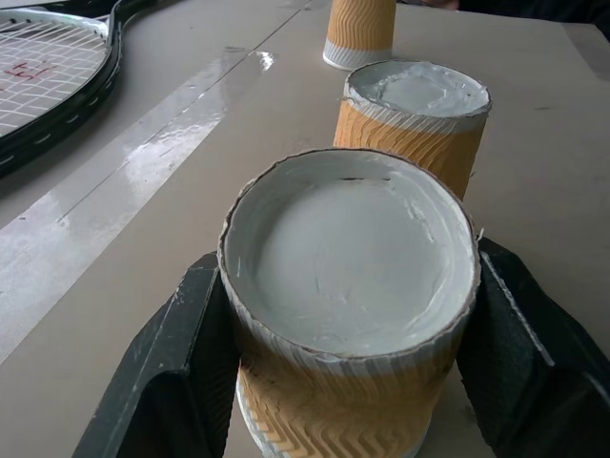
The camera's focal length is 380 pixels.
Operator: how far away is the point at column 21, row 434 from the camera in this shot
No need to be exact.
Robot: 0.11 m.
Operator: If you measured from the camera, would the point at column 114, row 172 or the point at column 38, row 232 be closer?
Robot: The point at column 38, row 232.
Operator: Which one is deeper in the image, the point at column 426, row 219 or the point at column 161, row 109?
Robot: The point at column 161, row 109.
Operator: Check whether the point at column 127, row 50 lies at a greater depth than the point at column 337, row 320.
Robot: Yes.
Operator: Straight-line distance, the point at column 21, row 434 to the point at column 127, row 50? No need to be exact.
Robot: 0.34 m.
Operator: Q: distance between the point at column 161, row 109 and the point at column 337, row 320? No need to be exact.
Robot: 0.25 m.
